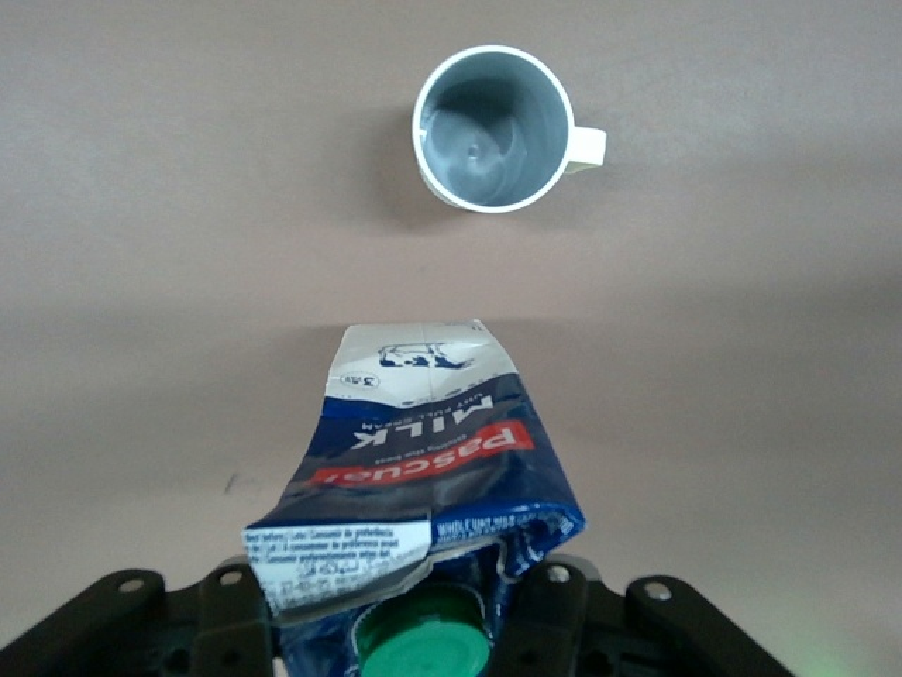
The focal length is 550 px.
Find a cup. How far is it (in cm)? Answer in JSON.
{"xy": [499, 137], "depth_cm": 36.0}
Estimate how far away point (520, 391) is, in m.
0.17
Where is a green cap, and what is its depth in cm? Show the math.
Pixel: (424, 633)
Edges: (355, 630), (482, 630)
Size in the image = 482 − 355 = 127 px
Physical size ≈ 2.7 cm
Depth = focal length × physical size ÷ size in the image = 550 × 2.7 ÷ 127 = 11.7 cm
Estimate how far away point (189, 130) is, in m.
0.35
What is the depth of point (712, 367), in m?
0.41
